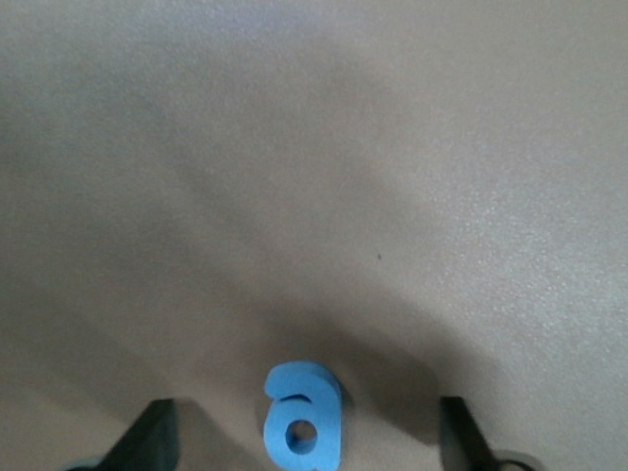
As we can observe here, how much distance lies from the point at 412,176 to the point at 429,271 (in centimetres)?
2.9

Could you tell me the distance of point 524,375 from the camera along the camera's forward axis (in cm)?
14.5

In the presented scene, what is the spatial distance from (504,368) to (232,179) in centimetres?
10.2

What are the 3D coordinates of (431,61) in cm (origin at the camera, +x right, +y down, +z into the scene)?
(3.4, -5.0, 13.5)

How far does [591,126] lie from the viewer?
133 mm

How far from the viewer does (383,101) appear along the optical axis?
0.138 m

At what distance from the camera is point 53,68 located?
0.475 feet

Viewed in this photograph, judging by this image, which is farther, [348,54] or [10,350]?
[10,350]

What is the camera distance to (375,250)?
14.3 centimetres

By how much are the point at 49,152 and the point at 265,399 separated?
10.1 cm

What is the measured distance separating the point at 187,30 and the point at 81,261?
7.8 cm

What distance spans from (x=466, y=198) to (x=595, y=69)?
0.170ft

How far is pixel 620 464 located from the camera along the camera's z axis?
0.477ft

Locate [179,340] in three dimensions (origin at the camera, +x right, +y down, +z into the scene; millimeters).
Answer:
(-42, 33, 153)

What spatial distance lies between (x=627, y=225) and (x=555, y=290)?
0.029 m

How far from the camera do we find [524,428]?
147 mm

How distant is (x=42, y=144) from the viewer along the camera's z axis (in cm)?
14.8

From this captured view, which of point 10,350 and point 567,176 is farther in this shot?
point 10,350

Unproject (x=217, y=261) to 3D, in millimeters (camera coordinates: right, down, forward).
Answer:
(-29, 8, 148)

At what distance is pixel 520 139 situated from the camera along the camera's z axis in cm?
13.6
